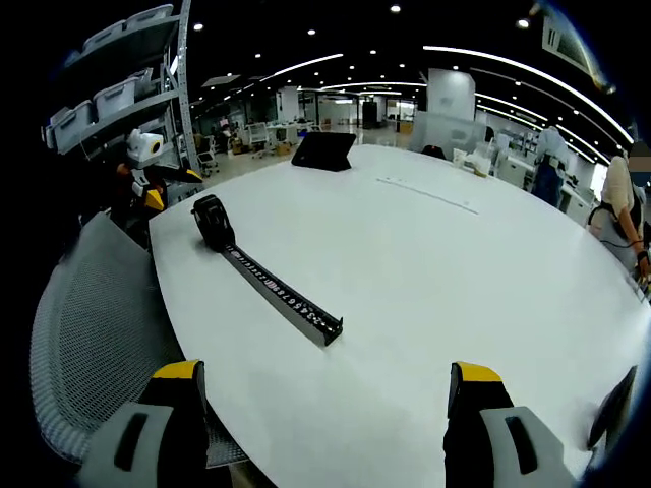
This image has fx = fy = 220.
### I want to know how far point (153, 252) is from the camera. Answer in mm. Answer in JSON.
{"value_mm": 340}

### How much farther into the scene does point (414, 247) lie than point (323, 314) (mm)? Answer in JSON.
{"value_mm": 101}

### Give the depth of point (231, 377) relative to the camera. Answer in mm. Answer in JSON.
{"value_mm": 166}

